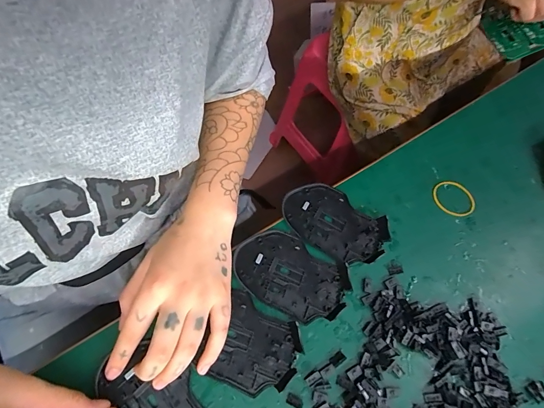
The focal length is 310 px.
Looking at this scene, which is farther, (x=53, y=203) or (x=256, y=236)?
(x=256, y=236)

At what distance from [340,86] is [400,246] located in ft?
1.620

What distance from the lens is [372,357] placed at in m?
0.284

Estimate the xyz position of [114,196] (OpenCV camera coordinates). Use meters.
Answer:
(-0.115, -0.005, 0.221)

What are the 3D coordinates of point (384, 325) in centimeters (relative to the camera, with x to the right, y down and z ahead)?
(10.8, 11.6, 29.5)

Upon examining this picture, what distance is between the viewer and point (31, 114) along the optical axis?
159 millimetres

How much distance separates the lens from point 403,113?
67.0 centimetres

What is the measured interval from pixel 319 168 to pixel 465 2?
0.585 m

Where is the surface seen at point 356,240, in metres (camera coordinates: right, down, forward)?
(0.091, 0.040, 0.334)

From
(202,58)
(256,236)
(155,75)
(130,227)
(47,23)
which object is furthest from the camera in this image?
(256,236)

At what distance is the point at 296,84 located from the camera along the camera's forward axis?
3.072 feet

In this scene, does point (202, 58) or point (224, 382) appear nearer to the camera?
point (202, 58)

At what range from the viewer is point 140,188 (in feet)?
0.744

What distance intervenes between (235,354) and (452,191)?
304mm

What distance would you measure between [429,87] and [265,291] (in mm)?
721

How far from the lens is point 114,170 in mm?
203

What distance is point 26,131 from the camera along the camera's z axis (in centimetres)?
16.0

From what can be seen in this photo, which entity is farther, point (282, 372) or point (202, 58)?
point (282, 372)

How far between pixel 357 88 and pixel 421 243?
1.481 feet

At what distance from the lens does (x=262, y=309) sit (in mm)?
295

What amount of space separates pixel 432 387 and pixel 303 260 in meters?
0.159

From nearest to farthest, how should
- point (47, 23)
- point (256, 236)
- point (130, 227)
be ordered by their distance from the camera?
point (47, 23)
point (130, 227)
point (256, 236)

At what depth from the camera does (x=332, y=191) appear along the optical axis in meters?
0.356
